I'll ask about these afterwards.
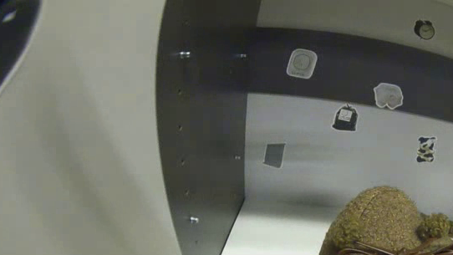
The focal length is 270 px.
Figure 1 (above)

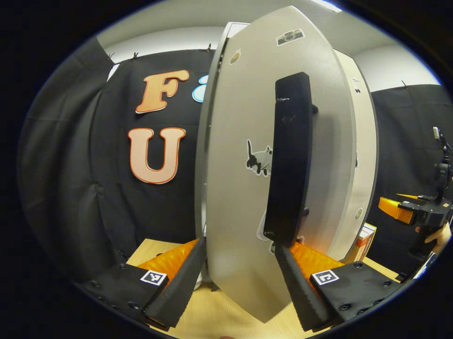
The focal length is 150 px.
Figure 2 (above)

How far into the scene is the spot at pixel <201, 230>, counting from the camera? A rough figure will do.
30 centimeters

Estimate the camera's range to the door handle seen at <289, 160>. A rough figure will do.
11 centimeters

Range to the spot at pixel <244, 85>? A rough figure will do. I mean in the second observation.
20 centimeters

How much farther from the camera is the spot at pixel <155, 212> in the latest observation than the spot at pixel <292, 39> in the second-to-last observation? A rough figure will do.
34 centimeters

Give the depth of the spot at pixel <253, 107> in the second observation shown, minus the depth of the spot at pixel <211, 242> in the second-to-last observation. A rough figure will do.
-10 centimeters

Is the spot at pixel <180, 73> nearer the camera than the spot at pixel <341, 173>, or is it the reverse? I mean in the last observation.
The spot at pixel <341, 173>

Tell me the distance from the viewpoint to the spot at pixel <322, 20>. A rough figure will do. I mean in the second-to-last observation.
34 centimeters

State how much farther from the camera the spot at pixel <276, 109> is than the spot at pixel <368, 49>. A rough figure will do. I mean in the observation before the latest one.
7 centimeters

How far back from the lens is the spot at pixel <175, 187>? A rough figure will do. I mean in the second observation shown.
69 centimeters

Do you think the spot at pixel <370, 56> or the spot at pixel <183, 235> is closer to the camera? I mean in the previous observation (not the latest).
The spot at pixel <183, 235>

